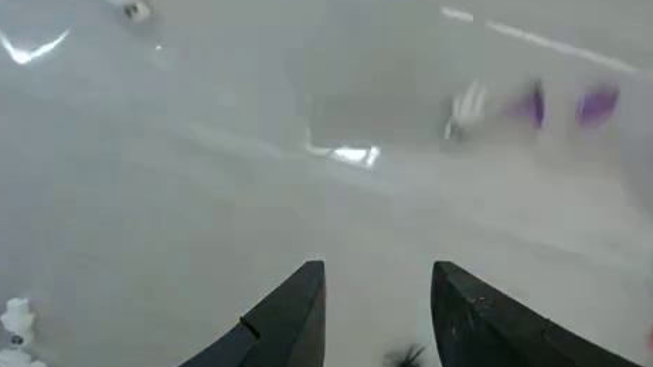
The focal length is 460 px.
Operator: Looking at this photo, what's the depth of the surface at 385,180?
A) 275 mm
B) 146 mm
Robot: A
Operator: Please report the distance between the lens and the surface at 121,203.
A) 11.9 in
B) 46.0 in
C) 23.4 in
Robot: A
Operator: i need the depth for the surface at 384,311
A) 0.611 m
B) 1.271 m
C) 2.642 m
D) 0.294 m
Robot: D
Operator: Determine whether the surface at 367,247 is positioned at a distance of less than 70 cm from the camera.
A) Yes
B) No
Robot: A
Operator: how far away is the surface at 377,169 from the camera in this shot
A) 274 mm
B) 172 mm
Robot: A
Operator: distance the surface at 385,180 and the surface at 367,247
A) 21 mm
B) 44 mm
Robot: B
